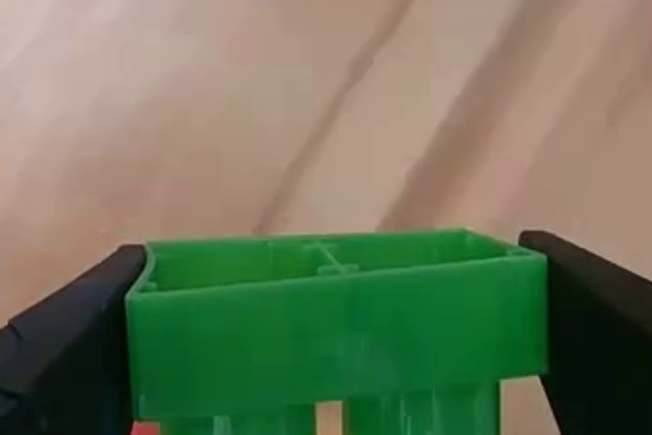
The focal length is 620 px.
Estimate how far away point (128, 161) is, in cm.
25.0
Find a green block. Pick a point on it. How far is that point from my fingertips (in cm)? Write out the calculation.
Where the fingertips would meet: at (313, 278), depth: about 11.0 cm
Green block: at (386, 323), depth: about 8.3 cm
Ahead = object depth - fingertip depth = 8.3 - 11.0 = -2.7 cm
Right of the fingertips: about 0.7 cm
Down from the fingertips: about 0.2 cm
Total distance = sqrt(ahead^2 + right^2 + down^2) = sqrt((-2.7)^2 + 0.7^2 + 0.2^2) = 2.8 cm
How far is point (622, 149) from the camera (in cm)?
29.1
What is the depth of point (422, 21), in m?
0.27
